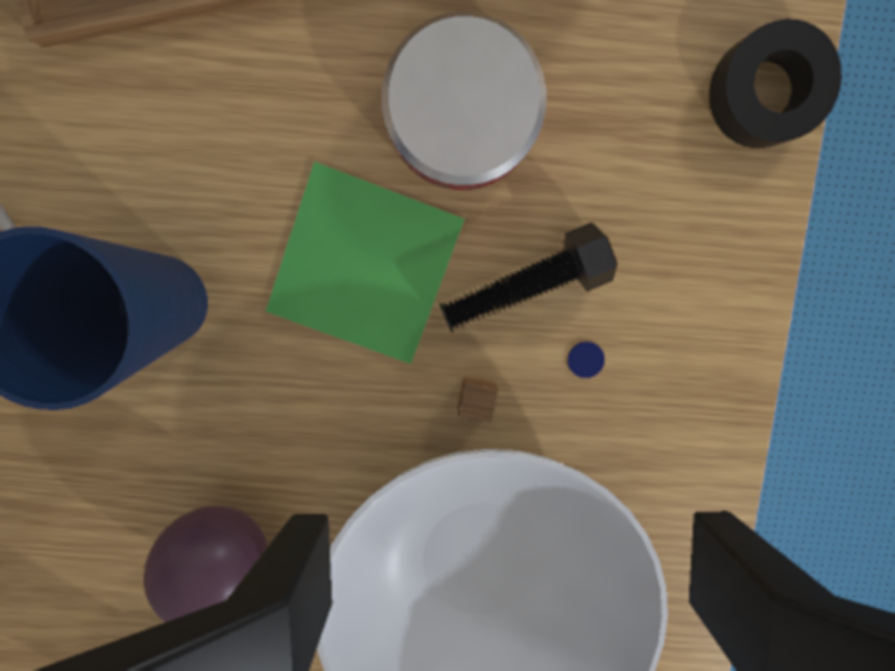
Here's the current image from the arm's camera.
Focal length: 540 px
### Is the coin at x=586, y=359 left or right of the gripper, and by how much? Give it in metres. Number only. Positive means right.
0.071

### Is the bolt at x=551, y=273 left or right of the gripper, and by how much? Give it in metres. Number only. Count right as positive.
0.045

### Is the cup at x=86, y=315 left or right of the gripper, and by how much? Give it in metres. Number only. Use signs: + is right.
-0.210

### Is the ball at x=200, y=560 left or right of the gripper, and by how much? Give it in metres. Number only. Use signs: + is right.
-0.143

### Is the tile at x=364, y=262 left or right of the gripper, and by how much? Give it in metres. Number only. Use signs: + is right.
-0.062

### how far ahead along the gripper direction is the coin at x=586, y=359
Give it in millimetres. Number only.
232

